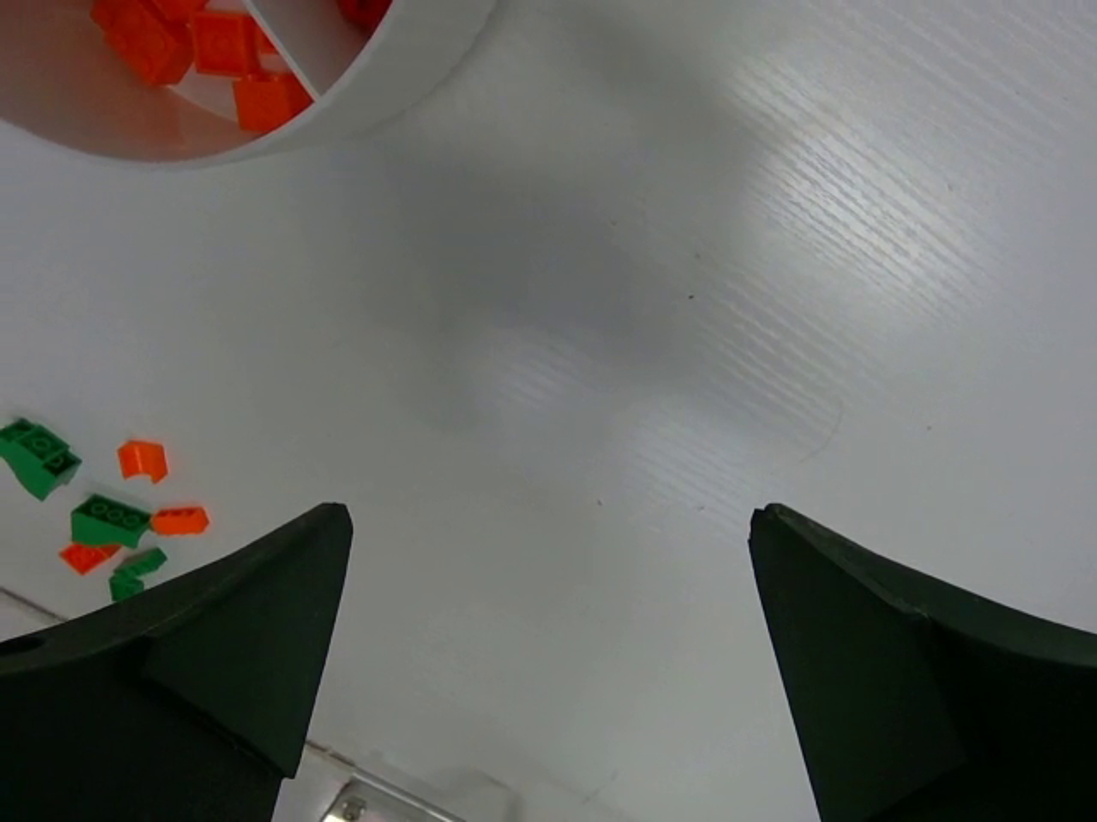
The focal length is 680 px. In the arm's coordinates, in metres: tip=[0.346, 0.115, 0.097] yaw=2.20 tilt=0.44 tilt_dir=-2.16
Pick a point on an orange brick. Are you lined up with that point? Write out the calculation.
Orange brick: pixel (227, 50)
Going straight down, the gripper lands at: (598, 347)
Gap right in the picture ≈ -0.104 m
Gap up in the picture ≈ 0.097 m
Picture right, in the arm's axes = (cos(yaw), sin(yaw)) = (cos(2.20), sin(2.20)) = (-0.589, 0.808)
Picture up, in the arm's axes = (-sin(yaw), cos(yaw)) = (-0.808, -0.589)
Move = gap right × picture right + gap up × picture up = -0.104 × (-0.589, 0.808) + 0.097 × (-0.808, -0.589) = (-0.017, -0.141) m
Goal = tip + move = (0.346, 0.115) + (-0.017, -0.141) = (0.329, -0.026) m
Length of the move = √((-0.017)² + (-0.141)²) = 0.142 m
Lined up (within 0.02 m)? 0.142 ≥ 0.02, so no
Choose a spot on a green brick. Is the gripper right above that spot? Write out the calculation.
Green brick: pixel (105, 521)
Going straight down, the gripper lands at: (598, 347)
Gap right in the picture ≈ -0.225 m
Gap up in the picture ≈ -0.091 m
Picture right, in the arm's axes = (cos(yaw), sin(yaw)) = (cos(2.20), sin(2.20)) = (-0.589, 0.808)
Picture up, in the arm's axes = (-sin(yaw), cos(yaw)) = (-0.808, -0.589)
Move = gap right × picture right + gap up × picture up = -0.225 × (-0.589, 0.808) + (-0.091) × (-0.808, -0.589) = (0.206, -0.128) m
Goal = tip + move = (0.346, 0.115) + (0.206, -0.128) = (0.552, -0.013) m
Length of the move = √(0.206² + (-0.128)²) = 0.243 m
Lined up (within 0.02 m)? 0.243 ≥ 0.02, so no
